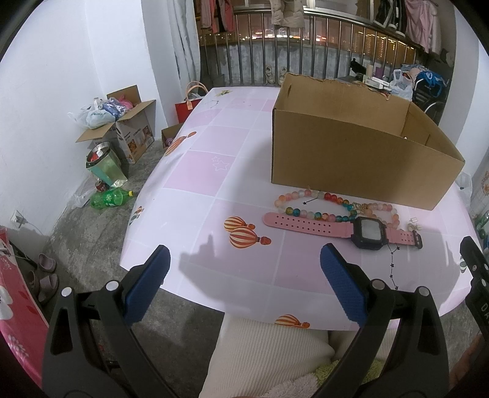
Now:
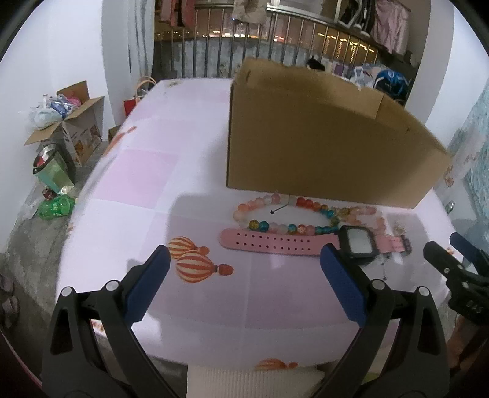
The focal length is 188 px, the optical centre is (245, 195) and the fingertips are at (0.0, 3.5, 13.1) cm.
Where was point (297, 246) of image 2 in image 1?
[320, 228]
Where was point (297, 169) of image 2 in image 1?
[324, 170]
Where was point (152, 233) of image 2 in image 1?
[212, 213]
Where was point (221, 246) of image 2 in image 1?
[264, 224]
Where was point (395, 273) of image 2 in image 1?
[402, 263]
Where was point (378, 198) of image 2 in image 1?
[396, 198]
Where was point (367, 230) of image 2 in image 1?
[380, 222]
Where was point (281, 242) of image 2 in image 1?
[308, 224]
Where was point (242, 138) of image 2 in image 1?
[282, 146]
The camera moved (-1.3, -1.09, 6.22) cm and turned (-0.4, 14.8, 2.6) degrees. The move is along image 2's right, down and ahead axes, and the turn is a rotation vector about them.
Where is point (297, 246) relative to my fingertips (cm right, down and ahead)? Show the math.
Match in image 1: (320, 228)
Lens distortion: too large to triangulate
Depth by eye ≈ 16.7 cm
Right of the camera ≈ 4.9 cm
Down from the camera ≈ 4.7 cm
From the fingertips = (right, down, depth) - fingertips = (4.9, 4.7, 16.7) - (0.0, 3.5, 13.1) = (4.9, 1.2, 3.6) cm
Would the fingertips close on that exact spot? no
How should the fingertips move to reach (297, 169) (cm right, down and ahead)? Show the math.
Match in image 1: (324, 170)
Lens distortion: too large to triangulate
Depth by eye ≈ 17.9 cm
Right of the camera ≈ 5.1 cm
Down from the camera ≈ -2.5 cm
From the fingertips = (right, down, depth) - fingertips = (5.1, -2.5, 17.9) - (0.0, 3.5, 13.1) = (5.1, -6.0, 4.8) cm
Would the fingertips close on that exact spot? no
